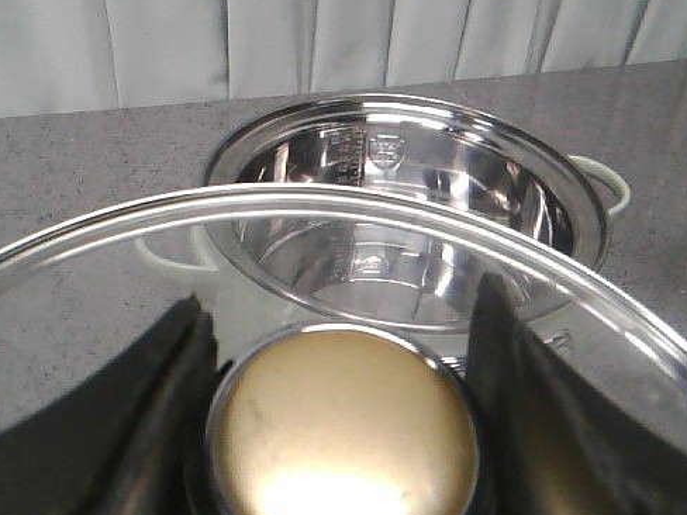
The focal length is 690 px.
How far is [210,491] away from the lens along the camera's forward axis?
0.093 metres

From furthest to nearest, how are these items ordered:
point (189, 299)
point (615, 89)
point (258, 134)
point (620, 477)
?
point (615, 89) → point (258, 134) → point (189, 299) → point (620, 477)

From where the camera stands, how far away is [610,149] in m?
0.734

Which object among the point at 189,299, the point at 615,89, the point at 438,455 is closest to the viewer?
the point at 438,455

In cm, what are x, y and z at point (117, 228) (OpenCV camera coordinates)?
(-6.3, -0.8, 19.4)

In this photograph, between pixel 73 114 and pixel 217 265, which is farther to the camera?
pixel 73 114

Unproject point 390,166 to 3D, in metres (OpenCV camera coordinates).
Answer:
(0.035, -0.067, 0.508)

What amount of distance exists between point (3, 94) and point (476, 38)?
1.728ft

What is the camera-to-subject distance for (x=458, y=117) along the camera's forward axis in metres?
0.479

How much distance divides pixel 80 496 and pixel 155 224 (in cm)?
13.9

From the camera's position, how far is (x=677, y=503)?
69mm

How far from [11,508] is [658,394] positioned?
155 millimetres

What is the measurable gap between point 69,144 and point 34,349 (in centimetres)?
27.2

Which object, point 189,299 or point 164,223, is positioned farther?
point 164,223

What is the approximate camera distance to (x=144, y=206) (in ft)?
0.651

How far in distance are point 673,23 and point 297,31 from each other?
527 mm

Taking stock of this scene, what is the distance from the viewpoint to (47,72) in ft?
2.235

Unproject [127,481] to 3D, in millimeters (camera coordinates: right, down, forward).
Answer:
(-24, 25, 81)

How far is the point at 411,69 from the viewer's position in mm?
817

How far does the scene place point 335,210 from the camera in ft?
0.702

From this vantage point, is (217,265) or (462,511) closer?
(462,511)

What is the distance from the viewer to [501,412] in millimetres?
104

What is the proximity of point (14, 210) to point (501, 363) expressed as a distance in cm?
56.6
